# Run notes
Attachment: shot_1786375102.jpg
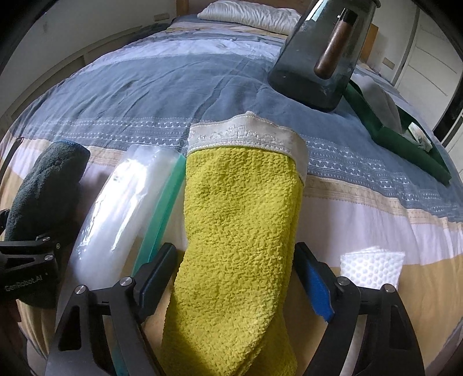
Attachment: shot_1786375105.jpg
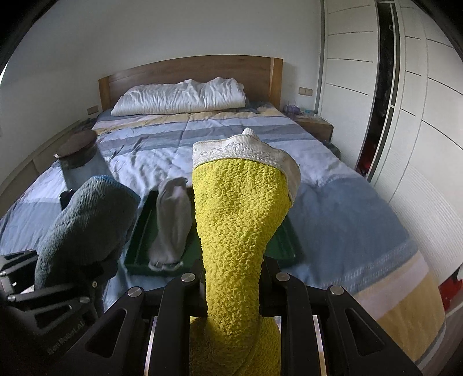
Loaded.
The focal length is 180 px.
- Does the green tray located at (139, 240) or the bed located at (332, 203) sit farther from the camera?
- Between the green tray located at (139, 240) and the bed located at (332, 203), the greater distance from the camera belongs to the bed.
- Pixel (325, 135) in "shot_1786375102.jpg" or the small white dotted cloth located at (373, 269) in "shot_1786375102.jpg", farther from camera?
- Comparing how far pixel (325, 135) in "shot_1786375102.jpg" and the small white dotted cloth located at (373, 269) in "shot_1786375102.jpg" are from the camera, the farther is pixel (325, 135) in "shot_1786375102.jpg".
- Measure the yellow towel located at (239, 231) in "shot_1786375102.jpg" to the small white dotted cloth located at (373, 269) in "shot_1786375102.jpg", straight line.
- The distance from the yellow towel located at (239, 231) in "shot_1786375102.jpg" to the small white dotted cloth located at (373, 269) in "shot_1786375102.jpg" is 8.6 centimeters.
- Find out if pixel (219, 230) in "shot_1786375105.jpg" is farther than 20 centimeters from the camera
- nope
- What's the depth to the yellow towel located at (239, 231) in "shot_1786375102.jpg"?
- The depth of the yellow towel located at (239, 231) in "shot_1786375102.jpg" is 8.2 centimeters.
